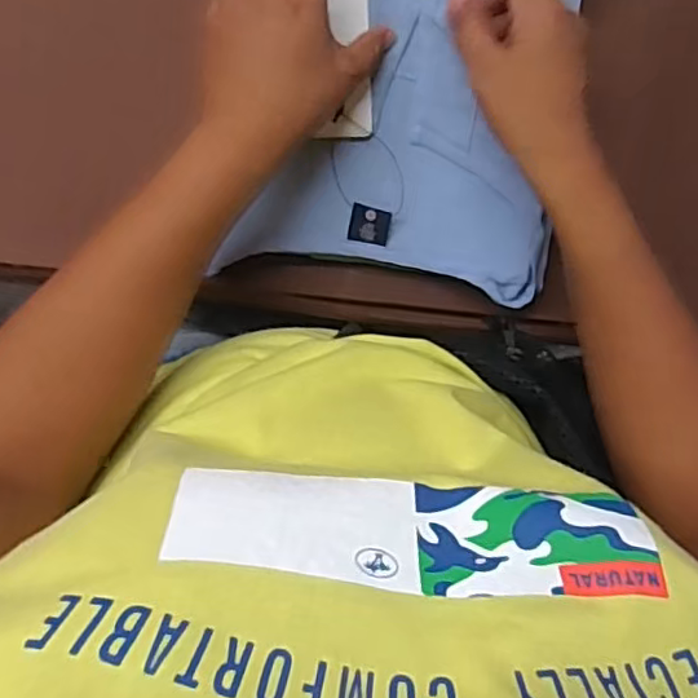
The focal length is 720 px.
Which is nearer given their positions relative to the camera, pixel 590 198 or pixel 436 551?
pixel 436 551

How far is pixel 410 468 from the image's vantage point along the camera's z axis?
0.982 feet

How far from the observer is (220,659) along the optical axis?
0.18m

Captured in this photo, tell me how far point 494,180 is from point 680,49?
0.14 metres

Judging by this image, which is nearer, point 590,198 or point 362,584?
point 362,584

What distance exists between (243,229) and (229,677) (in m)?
0.30

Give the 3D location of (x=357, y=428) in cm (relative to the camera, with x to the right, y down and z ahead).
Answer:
(0.5, 3.4, 31.7)

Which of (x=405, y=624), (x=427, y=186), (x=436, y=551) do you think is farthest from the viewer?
(x=427, y=186)

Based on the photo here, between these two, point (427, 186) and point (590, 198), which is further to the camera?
point (427, 186)

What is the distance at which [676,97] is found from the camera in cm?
43.9

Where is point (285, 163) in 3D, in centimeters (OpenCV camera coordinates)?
(-3.8, -11.4, 43.8)

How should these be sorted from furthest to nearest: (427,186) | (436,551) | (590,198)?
(427,186)
(590,198)
(436,551)

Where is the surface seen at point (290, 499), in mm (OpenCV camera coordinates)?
(-17, 46, 222)

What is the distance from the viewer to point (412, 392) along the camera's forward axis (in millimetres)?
331

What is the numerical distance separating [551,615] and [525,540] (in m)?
0.03

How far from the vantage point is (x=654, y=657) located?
207 mm

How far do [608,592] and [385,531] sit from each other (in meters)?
0.07

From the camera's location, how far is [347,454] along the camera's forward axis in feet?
0.99

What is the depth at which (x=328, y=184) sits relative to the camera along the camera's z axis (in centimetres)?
44.4

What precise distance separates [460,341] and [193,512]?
0.30 meters

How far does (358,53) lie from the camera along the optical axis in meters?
0.40

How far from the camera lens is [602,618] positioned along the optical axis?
210mm

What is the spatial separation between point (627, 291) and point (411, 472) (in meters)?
0.15
